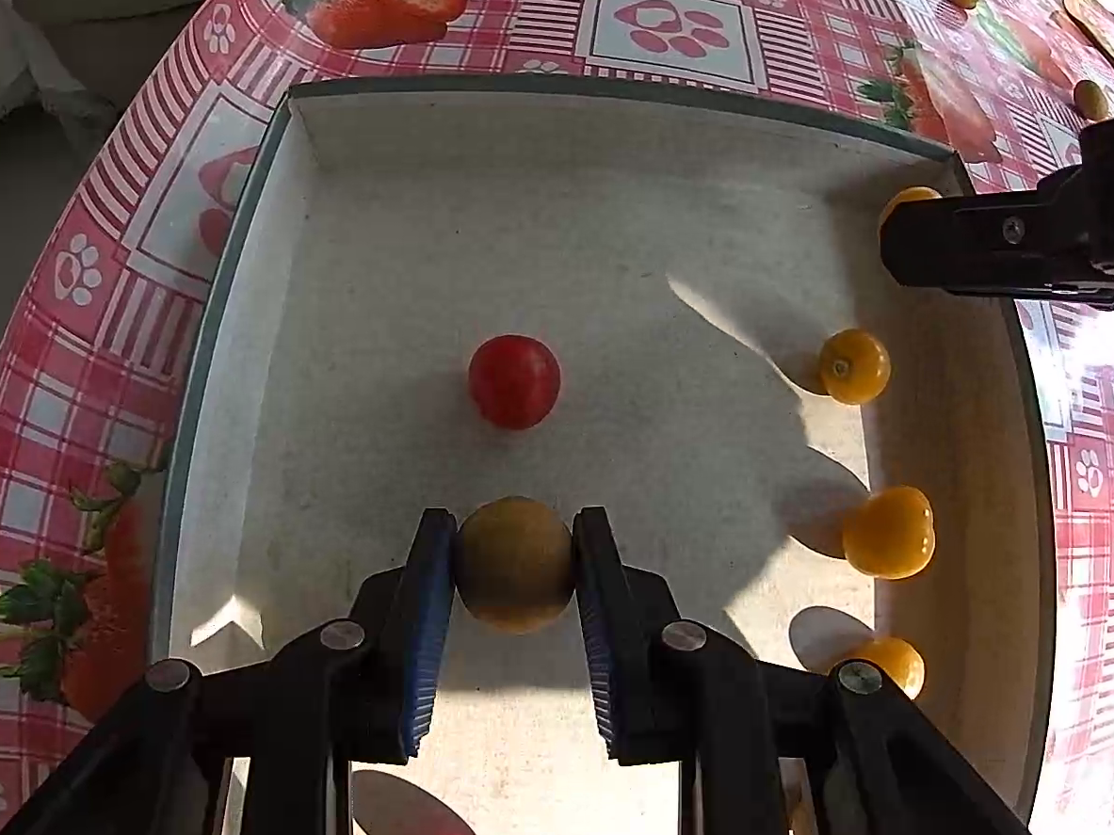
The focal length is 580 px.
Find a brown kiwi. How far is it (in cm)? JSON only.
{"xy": [511, 554], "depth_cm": 10.4}
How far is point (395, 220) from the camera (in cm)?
16.3
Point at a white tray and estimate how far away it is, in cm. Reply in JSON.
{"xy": [685, 240], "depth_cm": 15.9}
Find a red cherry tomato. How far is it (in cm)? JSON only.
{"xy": [511, 372], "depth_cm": 12.7}
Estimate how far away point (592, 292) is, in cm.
15.4
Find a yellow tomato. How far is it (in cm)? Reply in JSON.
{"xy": [888, 533], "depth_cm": 11.0}
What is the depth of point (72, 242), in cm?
11.4
